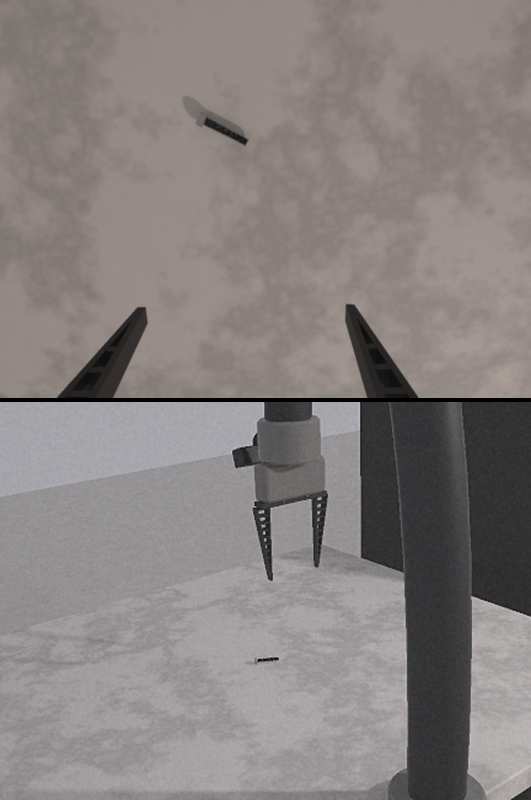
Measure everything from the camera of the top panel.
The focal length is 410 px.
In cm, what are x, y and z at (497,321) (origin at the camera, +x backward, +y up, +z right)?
(-29.8, -8.8, 16.9)

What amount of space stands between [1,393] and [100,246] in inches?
6.12

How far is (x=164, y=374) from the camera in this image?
12.40 inches

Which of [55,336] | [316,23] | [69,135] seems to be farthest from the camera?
[55,336]

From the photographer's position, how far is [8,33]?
0.25 metres

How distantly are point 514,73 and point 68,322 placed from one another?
344 mm

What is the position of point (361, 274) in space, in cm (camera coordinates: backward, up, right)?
(-28.8, -5.3, 6.8)

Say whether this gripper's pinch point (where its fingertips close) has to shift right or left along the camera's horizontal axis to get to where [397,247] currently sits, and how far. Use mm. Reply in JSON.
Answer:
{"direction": "right", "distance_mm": 97}

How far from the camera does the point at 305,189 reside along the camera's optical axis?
272mm

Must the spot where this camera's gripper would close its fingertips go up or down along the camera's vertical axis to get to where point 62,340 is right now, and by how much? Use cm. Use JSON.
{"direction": "down", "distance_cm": 6.7}

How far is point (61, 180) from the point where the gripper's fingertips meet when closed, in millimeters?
191

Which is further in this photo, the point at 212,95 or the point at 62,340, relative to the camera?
the point at 62,340

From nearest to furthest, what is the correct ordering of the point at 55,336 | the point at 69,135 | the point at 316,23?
the point at 316,23, the point at 69,135, the point at 55,336

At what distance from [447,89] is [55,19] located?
0.24 metres

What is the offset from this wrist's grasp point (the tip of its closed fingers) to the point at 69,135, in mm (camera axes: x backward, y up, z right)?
(-123, 80, -119)

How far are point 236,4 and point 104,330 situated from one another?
243mm

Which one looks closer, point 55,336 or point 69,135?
point 69,135

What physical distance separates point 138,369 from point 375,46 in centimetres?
28.4

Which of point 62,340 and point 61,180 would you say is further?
point 62,340

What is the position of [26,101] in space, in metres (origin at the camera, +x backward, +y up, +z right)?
(-0.258, 0.061, -0.150)

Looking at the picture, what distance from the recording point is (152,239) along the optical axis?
0.28m

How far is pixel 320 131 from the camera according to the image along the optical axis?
0.855 ft

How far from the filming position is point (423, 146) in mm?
262

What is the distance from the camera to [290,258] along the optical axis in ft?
0.94

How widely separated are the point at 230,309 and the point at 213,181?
96mm

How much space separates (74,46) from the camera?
0.814 ft

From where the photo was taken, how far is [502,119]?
25.7 cm
